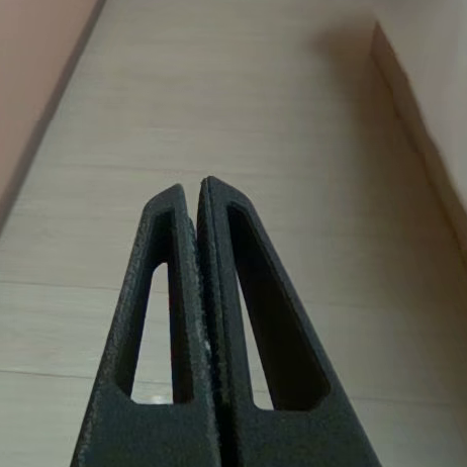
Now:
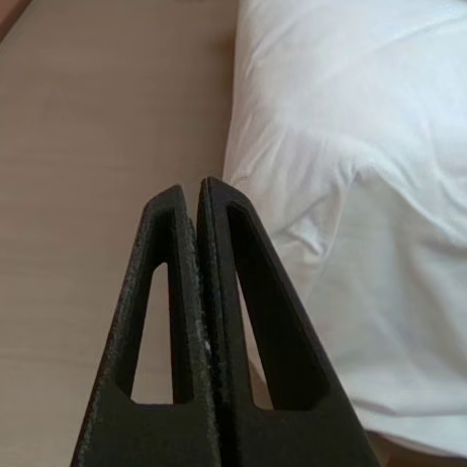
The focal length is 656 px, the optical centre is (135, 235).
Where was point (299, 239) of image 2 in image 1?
out of view
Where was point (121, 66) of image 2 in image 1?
[219, 67]
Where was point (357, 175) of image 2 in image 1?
out of view
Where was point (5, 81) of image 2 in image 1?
[102, 83]
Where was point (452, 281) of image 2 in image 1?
out of view
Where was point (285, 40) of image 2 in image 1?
out of view
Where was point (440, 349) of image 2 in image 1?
out of view
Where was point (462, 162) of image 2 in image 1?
out of view
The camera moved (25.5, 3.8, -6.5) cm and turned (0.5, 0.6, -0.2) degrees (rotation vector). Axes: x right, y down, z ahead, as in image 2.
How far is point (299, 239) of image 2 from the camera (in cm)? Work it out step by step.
In image 1: out of view, so can't triangulate
Depth ≈ 49.1 cm
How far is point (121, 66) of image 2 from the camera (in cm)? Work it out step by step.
In image 1: (219, 67)
Lens distortion: small
Corrected for the turn = (219, 67) rotated by (-0.5, -0.6, 0.2) degrees = (212, 74)
Parallax in x = 212 - 121 = 91 px
Pixels from centre = 212 - 135 = 77 px
Depth = (focal length · move right - pixels from centre · move ahead) / parallax = (656 · 25.5 - 77 · (-6.5)) / 91 = (16728 - (-500.5)) / 91 = 17228.5 / 91 = 189.3 cm
